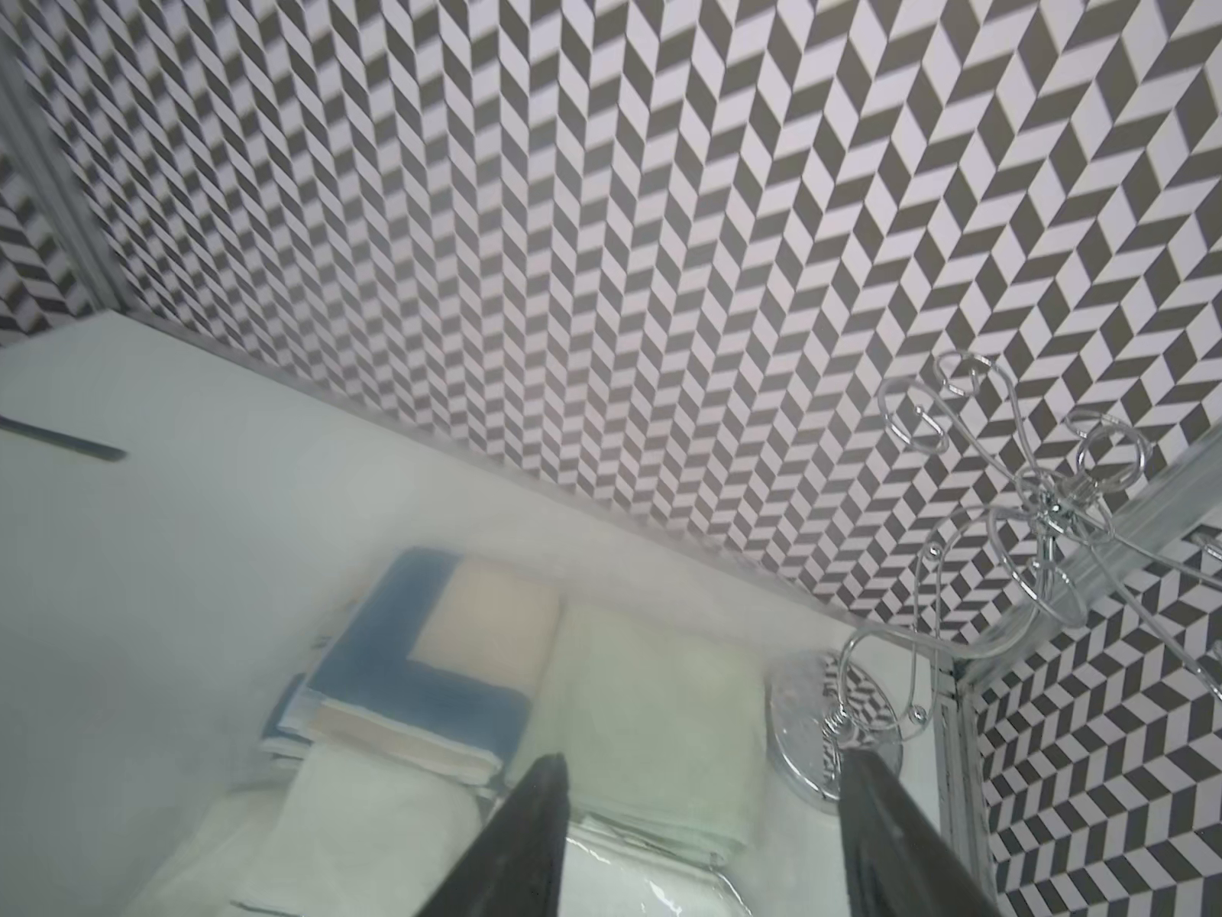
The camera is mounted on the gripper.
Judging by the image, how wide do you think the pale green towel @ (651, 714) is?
around 0.212 meters
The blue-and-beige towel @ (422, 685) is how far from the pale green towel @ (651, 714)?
around 0.202 meters
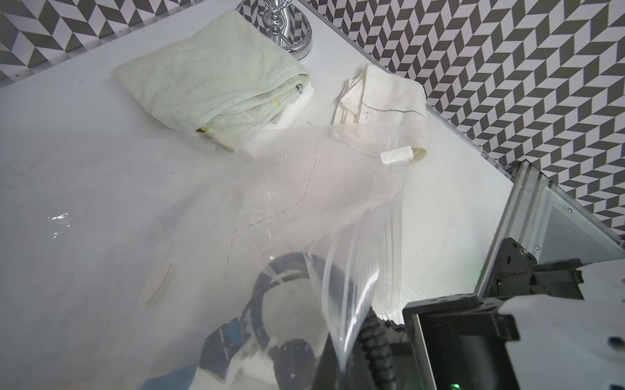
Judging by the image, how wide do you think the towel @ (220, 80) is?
around 0.213 meters
